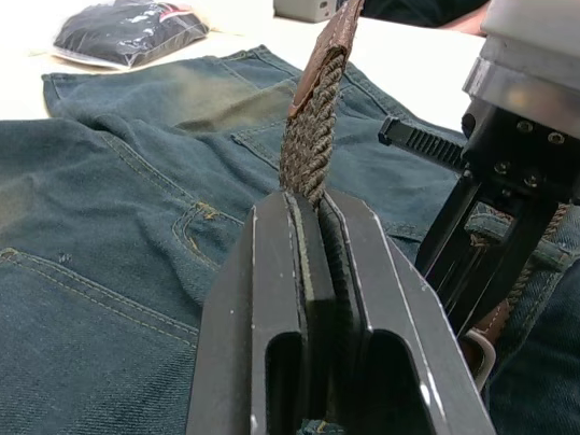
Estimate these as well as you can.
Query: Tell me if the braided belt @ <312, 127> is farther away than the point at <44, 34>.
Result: No
